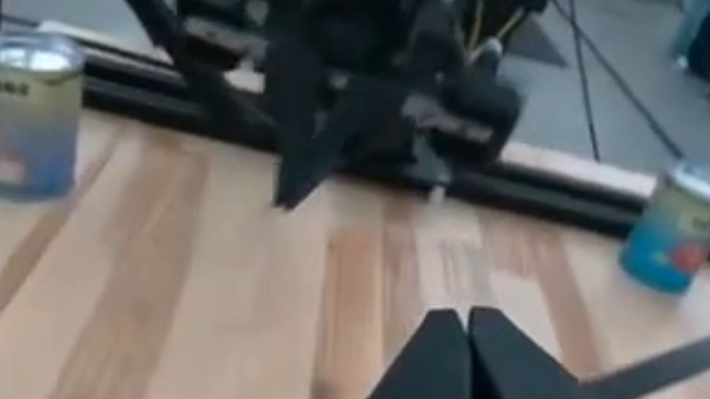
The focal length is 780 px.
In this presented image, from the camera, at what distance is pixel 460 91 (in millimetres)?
394

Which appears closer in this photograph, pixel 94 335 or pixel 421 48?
pixel 421 48

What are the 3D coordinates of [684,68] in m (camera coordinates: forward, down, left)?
(5.286, -0.907, -2.281)

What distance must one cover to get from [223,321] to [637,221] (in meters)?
0.444

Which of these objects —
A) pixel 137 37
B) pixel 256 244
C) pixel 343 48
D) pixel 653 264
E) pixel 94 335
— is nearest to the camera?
pixel 343 48

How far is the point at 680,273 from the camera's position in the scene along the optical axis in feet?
2.151

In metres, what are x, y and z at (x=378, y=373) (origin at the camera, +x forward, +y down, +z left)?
(0.475, 0.108, -0.015)

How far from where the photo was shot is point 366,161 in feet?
2.303

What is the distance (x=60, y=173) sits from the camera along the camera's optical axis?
21.29 inches

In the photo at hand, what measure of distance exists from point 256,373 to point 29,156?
0.218 meters

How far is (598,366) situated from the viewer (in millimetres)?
539

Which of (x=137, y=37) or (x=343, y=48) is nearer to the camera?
(x=343, y=48)

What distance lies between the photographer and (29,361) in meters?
0.408

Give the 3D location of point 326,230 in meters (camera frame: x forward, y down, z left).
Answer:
(0.609, 0.025, 0.022)

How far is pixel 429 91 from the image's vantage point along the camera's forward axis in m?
0.395

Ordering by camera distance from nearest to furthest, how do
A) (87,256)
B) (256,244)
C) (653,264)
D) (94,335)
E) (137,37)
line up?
(94,335), (87,256), (256,244), (653,264), (137,37)

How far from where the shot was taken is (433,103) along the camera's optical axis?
400 mm

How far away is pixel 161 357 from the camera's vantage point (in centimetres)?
43.8

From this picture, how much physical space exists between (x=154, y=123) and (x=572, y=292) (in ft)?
1.273

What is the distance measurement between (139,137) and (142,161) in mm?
45

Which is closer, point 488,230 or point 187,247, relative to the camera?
point 187,247

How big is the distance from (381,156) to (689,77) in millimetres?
5137

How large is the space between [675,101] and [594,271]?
15.079 feet
